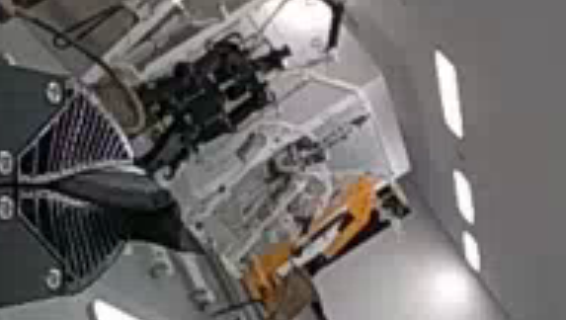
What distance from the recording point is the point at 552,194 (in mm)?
5032

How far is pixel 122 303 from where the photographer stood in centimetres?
322.2

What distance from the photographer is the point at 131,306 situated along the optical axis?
10.806 feet

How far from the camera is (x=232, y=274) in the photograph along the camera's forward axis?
5.701 meters

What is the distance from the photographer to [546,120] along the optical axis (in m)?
4.393

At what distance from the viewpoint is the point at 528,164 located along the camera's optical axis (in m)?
5.194

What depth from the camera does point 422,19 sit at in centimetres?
574.3

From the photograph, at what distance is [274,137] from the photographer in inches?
203.40

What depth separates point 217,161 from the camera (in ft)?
17.314

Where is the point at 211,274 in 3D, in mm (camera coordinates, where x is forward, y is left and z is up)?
(5137, 553, -908)

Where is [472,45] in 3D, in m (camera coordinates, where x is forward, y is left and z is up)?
(4.908, -1.471, 0.882)

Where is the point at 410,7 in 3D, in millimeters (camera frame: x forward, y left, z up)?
(5865, -1174, 1396)
